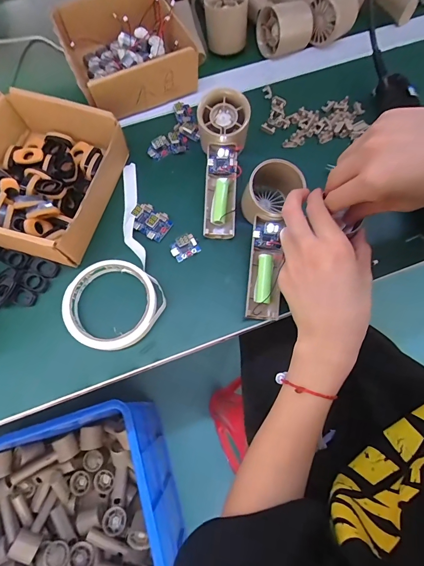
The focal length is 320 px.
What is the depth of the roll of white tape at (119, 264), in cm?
34.7
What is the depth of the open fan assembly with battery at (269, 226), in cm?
32.8
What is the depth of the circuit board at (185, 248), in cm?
35.2
